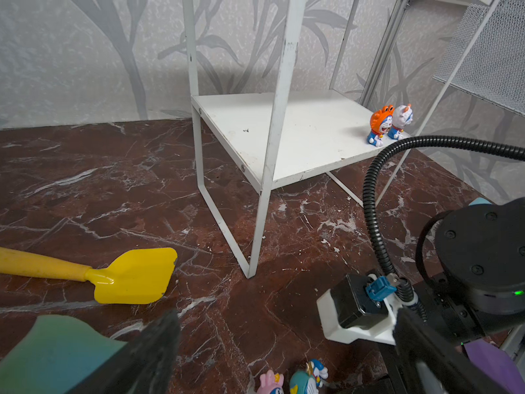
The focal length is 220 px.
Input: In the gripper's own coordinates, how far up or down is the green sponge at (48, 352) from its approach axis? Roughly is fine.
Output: 5 inches down
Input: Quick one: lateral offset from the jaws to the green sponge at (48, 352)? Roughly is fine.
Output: 8 inches to the left
